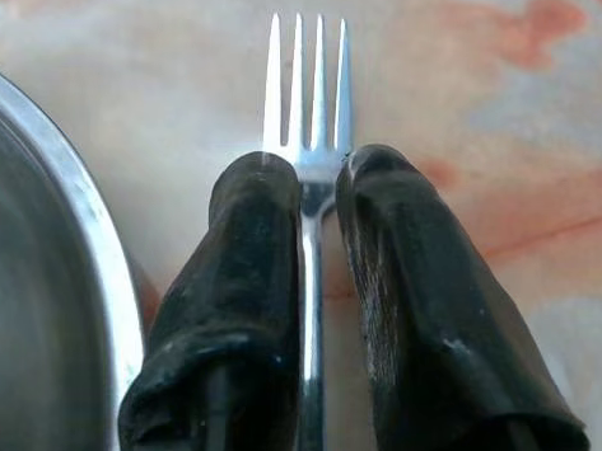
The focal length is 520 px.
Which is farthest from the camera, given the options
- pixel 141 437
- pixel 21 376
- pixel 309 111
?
pixel 309 111

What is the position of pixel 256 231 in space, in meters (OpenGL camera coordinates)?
(-0.006, -0.001, -0.072)

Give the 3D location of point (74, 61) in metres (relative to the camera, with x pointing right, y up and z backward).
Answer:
(-0.066, 0.048, -0.151)

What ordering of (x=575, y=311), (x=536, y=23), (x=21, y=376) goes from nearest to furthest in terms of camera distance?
(x=21, y=376)
(x=575, y=311)
(x=536, y=23)

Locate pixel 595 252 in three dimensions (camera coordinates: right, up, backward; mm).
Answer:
(73, -7, -126)

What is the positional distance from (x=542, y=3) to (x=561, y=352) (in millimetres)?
124

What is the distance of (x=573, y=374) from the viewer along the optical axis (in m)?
0.11

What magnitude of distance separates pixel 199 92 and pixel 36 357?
8.3cm

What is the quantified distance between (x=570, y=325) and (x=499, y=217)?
1.21 inches

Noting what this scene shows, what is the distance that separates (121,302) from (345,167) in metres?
0.06

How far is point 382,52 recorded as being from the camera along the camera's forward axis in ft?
0.52

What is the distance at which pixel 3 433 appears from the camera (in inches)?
3.70

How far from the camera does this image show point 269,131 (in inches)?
5.41

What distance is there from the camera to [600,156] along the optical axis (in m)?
0.14

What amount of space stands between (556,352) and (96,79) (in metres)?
0.14

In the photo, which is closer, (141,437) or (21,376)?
(141,437)

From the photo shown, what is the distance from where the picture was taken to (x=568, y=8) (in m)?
0.17

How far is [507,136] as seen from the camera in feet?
0.47

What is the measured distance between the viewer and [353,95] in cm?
14.7

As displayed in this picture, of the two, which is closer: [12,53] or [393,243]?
[393,243]

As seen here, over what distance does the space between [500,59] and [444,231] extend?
111 millimetres

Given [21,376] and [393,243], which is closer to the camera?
[393,243]

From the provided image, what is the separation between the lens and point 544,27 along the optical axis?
16.9 centimetres
